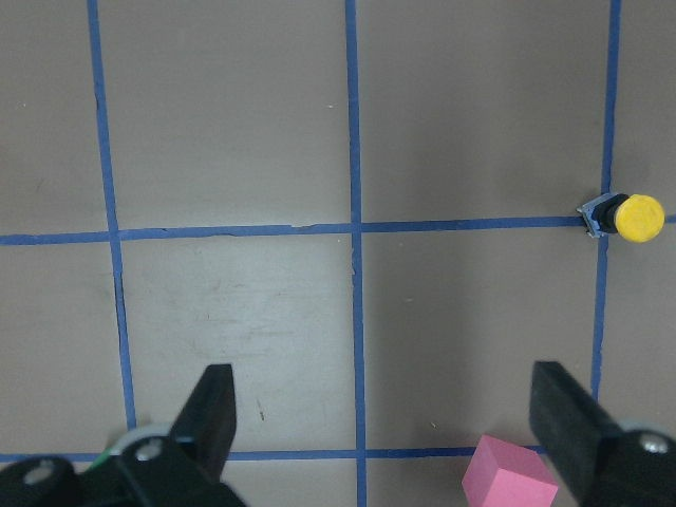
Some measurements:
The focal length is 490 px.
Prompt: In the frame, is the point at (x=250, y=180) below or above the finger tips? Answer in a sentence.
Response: In the frame, the point at (x=250, y=180) is above the finger tips.

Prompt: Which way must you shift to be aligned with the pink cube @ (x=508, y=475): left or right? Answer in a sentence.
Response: To center on the pink cube @ (x=508, y=475), the arm must translate right.

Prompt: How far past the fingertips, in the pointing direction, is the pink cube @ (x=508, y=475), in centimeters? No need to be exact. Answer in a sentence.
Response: The gripper's remaining advance to be level with the pink cube @ (x=508, y=475) is 26 centimeters.

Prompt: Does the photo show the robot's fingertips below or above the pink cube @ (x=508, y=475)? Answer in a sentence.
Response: The robot's fingertips appear above the pink cube @ (x=508, y=475) in the photo.

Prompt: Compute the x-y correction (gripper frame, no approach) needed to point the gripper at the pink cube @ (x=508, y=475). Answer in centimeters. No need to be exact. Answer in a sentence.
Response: To line the gripper up with the pink cube @ (x=508, y=475) in its own frame, it should move 13 centimeters to the right and 22 centimeters down.

